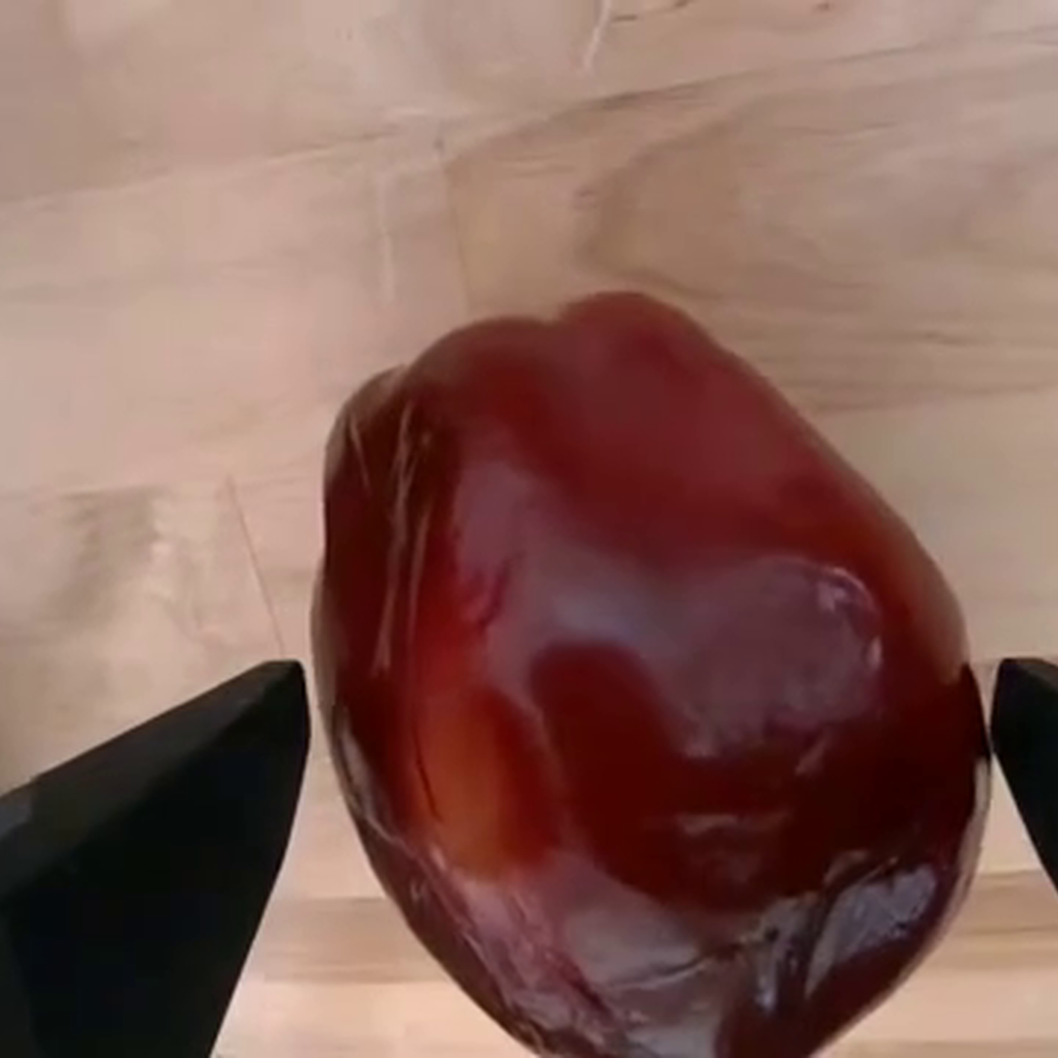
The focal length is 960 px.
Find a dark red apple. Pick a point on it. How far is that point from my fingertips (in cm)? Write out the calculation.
Where the fingertips would meet: pixel (642, 704), depth ≈ 11.0 cm
Dark red apple: pixel (650, 677), depth ≈ 8.3 cm
Forward = object depth − fingertip depth = 8.3 − 11.0 = -2.7 cm
Right of the fingertips ≈ -0.2 cm
Down from the fingertips ≈ -0.7 cm
Straight-line distance = √(forward² + right² + down²) = √((-2.7)² + (-0.2)² + (-0.7)²) = 2.8 cm
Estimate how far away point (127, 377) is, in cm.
14.6
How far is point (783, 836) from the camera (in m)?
0.087
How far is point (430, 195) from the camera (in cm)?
12.9
